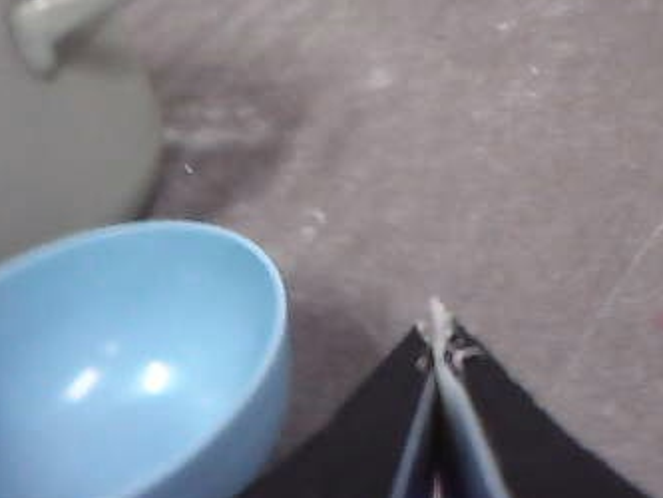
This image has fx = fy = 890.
The plate at (x=78, y=373) or point (x=538, y=124): which one is farther away from the camera?
Point (x=538, y=124)

Point (x=26, y=435) or point (x=638, y=136): which one is farther away from the camera?
Point (x=638, y=136)

Point (x=82, y=216) or point (x=442, y=353): which one is farther away from the camera?
Point (x=82, y=216)

What is the depth value of point (x=76, y=409)? Round it.
0.31 meters

From where this photo was taken, how far away is point (x=632, y=208)? Round it.
0.35 meters

How long would a straight line from point (x=638, y=136) to the plate at (x=78, y=373) be? Round it.
0.25 meters

Give an estimate of the distance between point (x=82, y=216) and point (x=26, y=435). Round it.
0.09 meters

